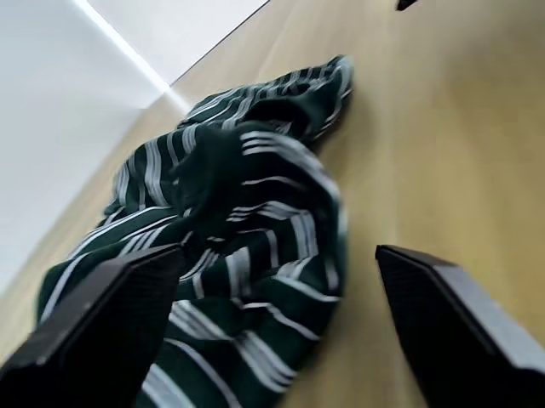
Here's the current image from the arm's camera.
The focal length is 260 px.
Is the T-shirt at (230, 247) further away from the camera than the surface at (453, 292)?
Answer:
Yes
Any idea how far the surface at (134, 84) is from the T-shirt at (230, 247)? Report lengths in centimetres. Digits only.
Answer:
81.8
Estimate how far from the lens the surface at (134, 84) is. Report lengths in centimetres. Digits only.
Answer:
74.6
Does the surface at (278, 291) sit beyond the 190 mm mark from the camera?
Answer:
No
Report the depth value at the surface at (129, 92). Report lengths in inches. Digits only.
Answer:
28.9
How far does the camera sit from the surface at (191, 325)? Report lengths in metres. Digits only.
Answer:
0.131
